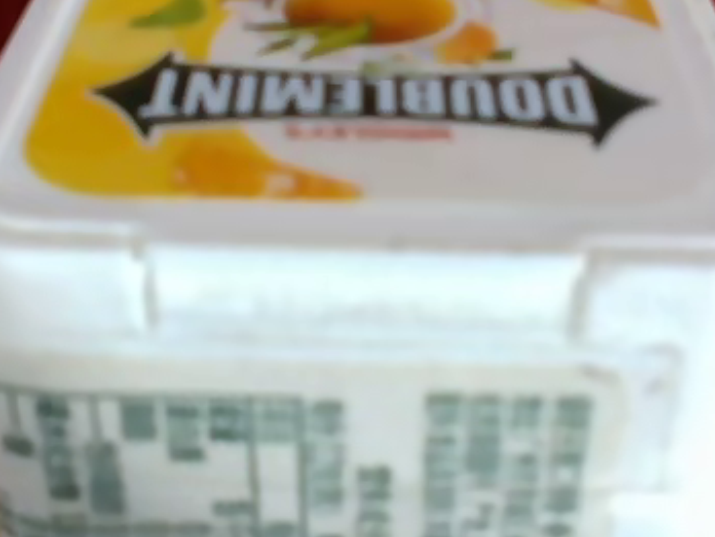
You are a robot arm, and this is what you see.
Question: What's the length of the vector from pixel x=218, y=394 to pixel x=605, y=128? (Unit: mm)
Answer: 26 mm.

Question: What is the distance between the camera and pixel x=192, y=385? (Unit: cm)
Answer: 6.4 cm.

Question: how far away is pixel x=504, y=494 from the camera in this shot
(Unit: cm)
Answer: 6.9 cm.

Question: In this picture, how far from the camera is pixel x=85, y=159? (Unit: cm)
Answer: 6.6 cm.

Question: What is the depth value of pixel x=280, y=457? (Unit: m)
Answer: 0.067 m.

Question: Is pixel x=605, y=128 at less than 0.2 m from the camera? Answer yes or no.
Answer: Yes.

